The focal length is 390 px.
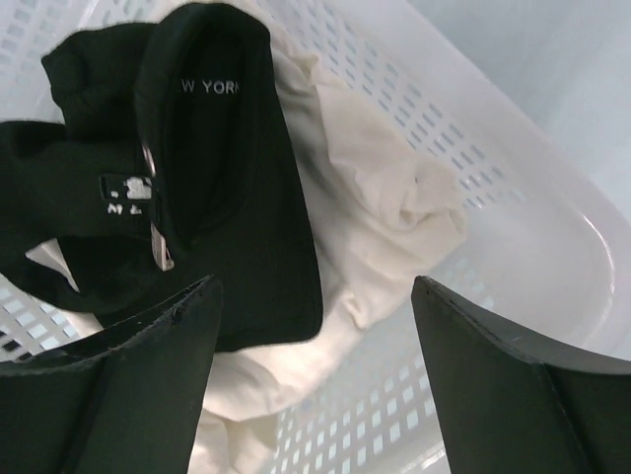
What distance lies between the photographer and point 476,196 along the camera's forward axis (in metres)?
0.17

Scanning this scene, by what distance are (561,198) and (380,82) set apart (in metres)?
0.08

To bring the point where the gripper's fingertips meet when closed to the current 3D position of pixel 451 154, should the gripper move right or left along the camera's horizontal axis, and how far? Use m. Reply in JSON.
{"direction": "right", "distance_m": 0.055}

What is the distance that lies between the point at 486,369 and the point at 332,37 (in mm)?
135

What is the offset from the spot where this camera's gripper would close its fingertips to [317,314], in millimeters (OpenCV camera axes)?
(2, 26, 52)

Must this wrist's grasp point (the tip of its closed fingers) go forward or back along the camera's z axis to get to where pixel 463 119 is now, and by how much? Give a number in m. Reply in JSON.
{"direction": "back", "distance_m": 0.020}

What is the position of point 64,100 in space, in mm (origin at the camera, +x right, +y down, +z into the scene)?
(-116, -60, 179)

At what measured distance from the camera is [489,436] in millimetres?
82

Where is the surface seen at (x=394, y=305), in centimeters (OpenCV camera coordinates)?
(4.2, 4.0, 20.8)

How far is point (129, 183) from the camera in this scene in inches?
7.36

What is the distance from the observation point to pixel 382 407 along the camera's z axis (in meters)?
0.19

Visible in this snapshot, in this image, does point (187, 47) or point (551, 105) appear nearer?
point (187, 47)

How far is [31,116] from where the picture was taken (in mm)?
281

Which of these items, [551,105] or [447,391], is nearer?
[447,391]

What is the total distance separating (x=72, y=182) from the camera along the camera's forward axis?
0.607 ft

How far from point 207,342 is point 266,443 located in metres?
0.14

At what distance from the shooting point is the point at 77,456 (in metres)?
0.07

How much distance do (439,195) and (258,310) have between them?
112 millimetres

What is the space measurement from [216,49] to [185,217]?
0.08m

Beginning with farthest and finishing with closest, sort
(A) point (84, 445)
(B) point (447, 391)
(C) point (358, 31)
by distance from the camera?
(C) point (358, 31) → (B) point (447, 391) → (A) point (84, 445)

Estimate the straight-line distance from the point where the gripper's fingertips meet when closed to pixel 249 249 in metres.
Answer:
0.06

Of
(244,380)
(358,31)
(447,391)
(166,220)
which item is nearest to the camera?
(447,391)

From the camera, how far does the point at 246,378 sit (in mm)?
238

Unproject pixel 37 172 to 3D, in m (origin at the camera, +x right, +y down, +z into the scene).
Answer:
(-0.130, -0.027, 0.182)

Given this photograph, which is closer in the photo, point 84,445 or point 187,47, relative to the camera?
point 84,445

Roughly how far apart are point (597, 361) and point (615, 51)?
0.20 metres

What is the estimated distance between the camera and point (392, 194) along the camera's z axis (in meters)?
0.16
